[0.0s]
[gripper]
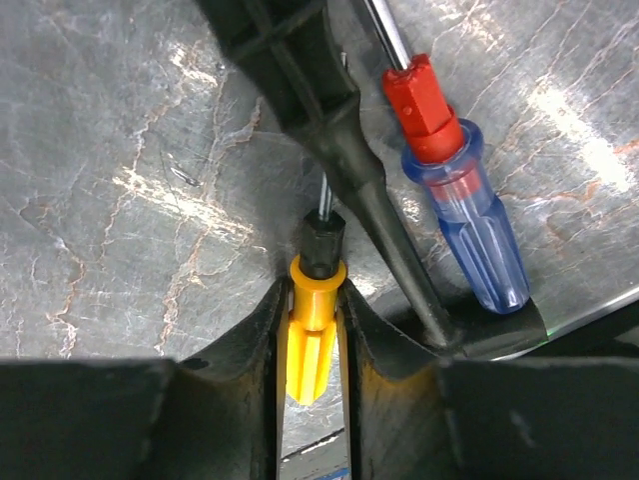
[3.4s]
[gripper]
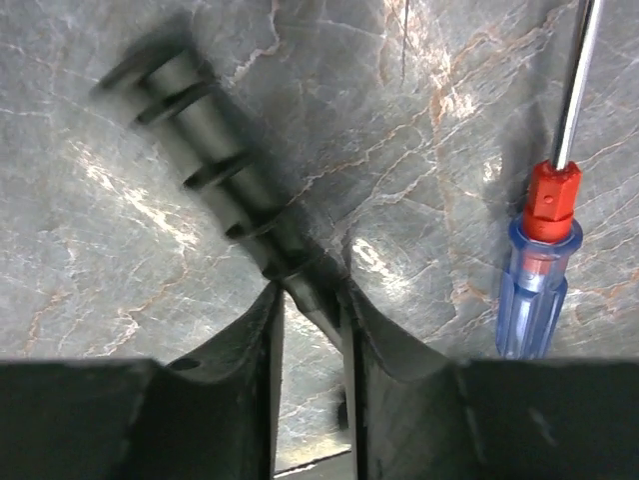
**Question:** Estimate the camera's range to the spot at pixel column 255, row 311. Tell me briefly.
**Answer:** Approximately 0.109 m.

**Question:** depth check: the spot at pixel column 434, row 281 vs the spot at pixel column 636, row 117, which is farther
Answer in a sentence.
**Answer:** The more distant is the spot at pixel column 434, row 281.

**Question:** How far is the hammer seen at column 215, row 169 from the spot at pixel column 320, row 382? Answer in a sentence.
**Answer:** My estimate is 0.136 m.

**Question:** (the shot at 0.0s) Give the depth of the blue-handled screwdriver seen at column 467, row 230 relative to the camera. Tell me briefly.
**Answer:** Looks like 0.111 m.

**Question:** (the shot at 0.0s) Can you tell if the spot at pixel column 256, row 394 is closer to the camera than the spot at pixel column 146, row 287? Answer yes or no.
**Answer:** Yes.

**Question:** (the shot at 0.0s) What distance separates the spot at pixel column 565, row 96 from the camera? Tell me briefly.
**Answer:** 0.102 m or so.

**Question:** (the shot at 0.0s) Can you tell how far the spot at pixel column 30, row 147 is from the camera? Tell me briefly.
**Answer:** Close to 0.103 m.

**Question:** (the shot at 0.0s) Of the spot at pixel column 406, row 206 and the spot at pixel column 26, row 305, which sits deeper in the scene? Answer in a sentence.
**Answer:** The spot at pixel column 26, row 305 is further.

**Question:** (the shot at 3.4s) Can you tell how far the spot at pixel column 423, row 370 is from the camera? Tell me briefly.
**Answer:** Roughly 0.068 m.

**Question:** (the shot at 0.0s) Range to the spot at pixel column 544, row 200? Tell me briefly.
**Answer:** 0.128 m or so.

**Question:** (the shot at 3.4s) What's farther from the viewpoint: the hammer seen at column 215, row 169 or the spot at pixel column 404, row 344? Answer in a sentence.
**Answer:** My answer is the hammer seen at column 215, row 169.

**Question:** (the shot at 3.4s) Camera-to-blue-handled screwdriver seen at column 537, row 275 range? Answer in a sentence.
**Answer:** The camera is 0.127 m from the blue-handled screwdriver seen at column 537, row 275.

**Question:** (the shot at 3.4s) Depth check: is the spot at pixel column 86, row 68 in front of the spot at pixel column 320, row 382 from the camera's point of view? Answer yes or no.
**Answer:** Yes.

